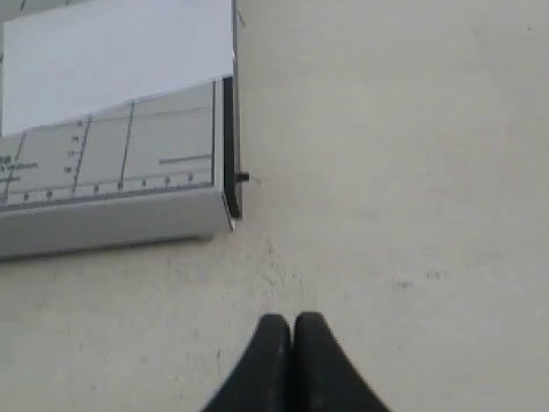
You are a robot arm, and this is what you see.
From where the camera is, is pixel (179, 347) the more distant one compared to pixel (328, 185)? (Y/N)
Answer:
N
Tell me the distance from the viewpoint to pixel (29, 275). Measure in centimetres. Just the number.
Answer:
26.8
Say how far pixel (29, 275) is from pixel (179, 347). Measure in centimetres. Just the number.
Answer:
8.5
